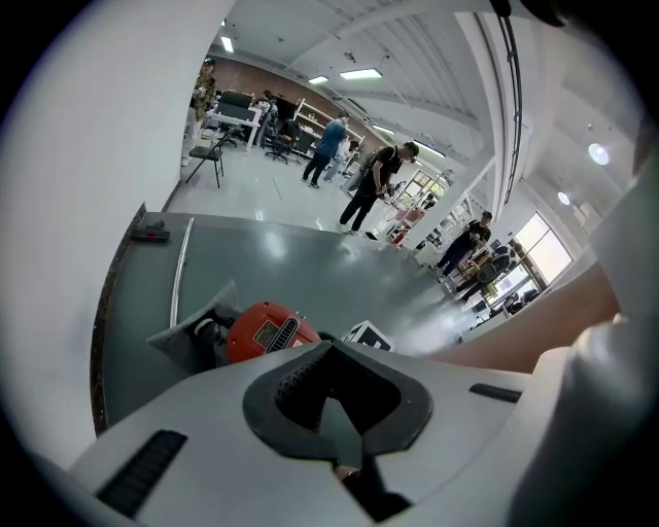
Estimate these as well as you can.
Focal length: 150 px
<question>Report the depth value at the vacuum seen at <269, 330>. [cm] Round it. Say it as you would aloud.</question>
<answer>thirty-three centimetres</answer>
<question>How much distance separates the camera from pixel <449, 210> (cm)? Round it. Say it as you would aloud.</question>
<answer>two hundred twenty-nine centimetres</answer>
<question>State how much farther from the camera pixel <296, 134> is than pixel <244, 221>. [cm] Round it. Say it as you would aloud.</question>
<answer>two hundred seventy-six centimetres</answer>
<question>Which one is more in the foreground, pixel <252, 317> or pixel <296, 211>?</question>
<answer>pixel <252, 317></answer>
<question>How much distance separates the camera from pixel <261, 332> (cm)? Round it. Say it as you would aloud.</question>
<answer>thirty-two centimetres</answer>
